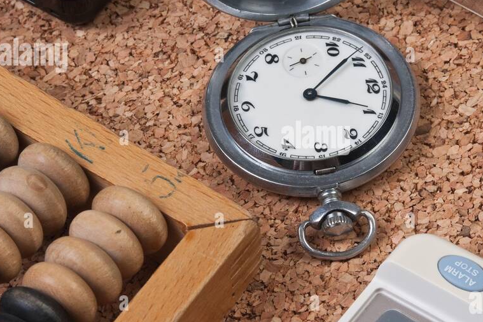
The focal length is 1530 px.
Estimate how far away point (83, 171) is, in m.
0.360
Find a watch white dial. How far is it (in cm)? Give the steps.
Location: (310, 94)
Edges: (229, 101), (391, 86)
Size in the image = √((391 − 229)² + (101 − 86)²) = 163 px
Actual size ≈ 4.0 cm
Distance = focal length × actual size ÷ size in the image = 1530 × 4.0 ÷ 163 = 37.5 cm
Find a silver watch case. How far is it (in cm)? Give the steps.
Location: (320, 168)
Edges: (205, 131), (417, 112)
Size in the image = √((417 − 205)² + (131 − 112)²) = 213 px
Actual size ≈ 5.1 cm
Distance = focal length × actual size ÷ size in the image = 1530 × 5.1 ÷ 213 = 36.6 cm
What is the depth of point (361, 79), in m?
0.377
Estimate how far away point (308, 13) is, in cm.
38.6
